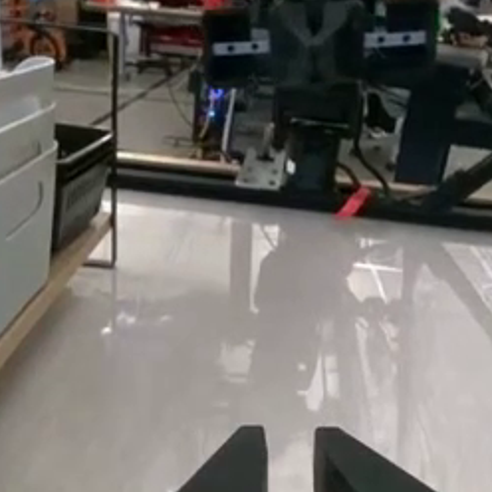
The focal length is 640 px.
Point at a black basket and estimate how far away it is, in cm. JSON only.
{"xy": [76, 199], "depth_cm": 43.2}
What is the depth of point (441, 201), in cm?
66.1
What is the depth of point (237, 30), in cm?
52.1
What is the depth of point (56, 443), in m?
0.287
